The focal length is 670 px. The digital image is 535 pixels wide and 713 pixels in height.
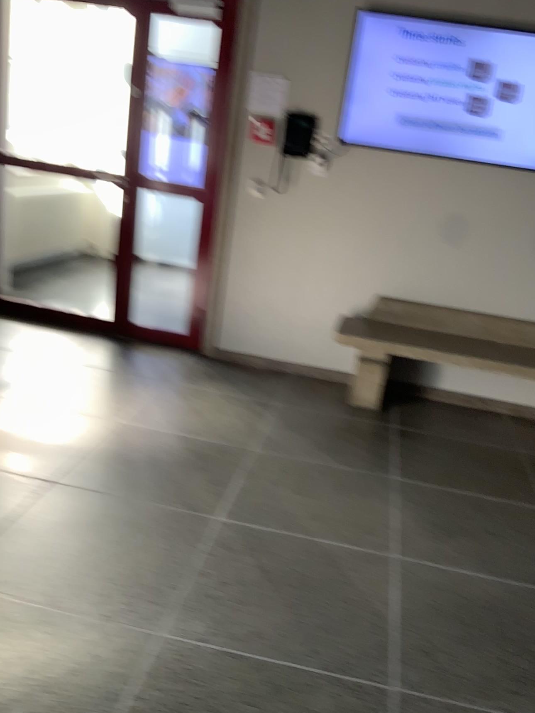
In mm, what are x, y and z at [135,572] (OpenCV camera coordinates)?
(-437, 716, 2215)

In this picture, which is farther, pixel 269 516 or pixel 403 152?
pixel 403 152

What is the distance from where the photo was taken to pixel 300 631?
205 cm

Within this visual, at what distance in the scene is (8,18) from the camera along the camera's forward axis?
433 cm

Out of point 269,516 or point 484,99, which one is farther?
point 484,99

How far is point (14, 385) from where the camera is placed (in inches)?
141

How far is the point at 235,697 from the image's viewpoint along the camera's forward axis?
1776 millimetres

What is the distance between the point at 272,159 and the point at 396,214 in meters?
0.84

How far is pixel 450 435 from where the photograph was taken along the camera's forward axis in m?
3.78

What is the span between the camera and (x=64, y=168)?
4564 mm

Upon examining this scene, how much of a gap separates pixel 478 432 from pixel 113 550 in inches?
93.0

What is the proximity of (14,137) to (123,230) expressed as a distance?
3.13 feet

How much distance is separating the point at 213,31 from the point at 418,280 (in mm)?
1957

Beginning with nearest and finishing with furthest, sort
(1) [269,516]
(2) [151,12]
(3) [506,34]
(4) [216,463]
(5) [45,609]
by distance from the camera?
(5) [45,609]
(1) [269,516]
(4) [216,463]
(3) [506,34]
(2) [151,12]

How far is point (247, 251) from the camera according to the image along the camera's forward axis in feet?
14.3

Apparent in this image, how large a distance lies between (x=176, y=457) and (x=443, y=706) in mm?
1590

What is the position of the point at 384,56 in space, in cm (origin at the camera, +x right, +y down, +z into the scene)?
(67, -171, 383)

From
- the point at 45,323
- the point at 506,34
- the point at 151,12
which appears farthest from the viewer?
the point at 45,323

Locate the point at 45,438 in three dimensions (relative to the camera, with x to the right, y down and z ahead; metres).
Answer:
(-1.00, 0.37, 3.03)

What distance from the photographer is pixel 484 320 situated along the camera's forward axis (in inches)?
163

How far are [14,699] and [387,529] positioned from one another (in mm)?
1524

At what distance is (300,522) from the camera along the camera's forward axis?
2654mm

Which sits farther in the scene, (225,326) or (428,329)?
(225,326)
